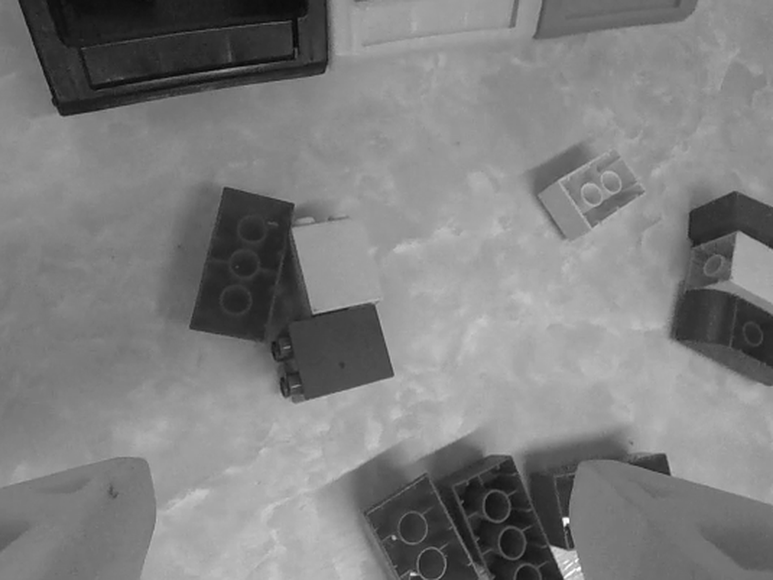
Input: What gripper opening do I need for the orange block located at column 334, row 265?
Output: Approx. 0.03 metres.
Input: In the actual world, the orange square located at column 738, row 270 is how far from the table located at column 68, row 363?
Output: Approx. 0.33 metres.
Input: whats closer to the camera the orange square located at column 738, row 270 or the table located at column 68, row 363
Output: The table.
